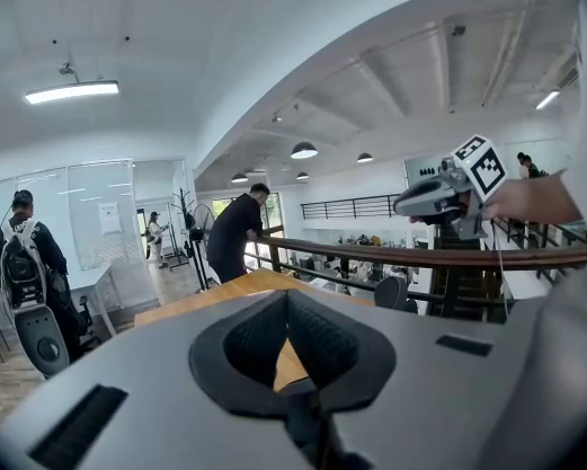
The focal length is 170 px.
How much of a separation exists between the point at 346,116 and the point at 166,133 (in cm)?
467.5

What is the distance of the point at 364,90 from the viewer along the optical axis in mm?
3001

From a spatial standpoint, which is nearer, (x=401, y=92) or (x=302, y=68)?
(x=302, y=68)

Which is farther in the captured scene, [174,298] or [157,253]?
[157,253]

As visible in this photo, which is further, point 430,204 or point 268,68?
point 268,68

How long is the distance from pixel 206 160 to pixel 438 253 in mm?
2851

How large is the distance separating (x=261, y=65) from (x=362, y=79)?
120.83 inches

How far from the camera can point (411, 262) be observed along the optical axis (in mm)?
704

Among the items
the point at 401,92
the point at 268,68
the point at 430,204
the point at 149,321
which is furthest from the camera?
the point at 401,92

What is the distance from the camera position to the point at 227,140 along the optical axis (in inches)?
67.99

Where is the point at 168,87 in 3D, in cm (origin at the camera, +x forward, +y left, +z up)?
(171.8, 203.3, 233.2)

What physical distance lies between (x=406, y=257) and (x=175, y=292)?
130.80 inches

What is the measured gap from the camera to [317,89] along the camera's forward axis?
113.30 inches

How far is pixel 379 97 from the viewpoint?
10.771ft

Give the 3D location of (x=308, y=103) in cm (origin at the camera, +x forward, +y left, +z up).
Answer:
(331.5, -37.8, 311.6)

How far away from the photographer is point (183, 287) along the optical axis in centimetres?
274.9

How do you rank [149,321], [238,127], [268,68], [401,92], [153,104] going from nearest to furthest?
[149,321]
[268,68]
[238,127]
[153,104]
[401,92]

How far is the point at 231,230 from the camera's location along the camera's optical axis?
1393 millimetres

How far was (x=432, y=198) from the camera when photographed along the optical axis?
0.690ft

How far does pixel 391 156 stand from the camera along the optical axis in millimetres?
5036

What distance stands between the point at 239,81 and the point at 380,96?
3984 millimetres

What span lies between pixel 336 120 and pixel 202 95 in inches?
152.68

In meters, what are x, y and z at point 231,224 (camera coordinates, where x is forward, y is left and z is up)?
(1.397, 0.530, 0.080)
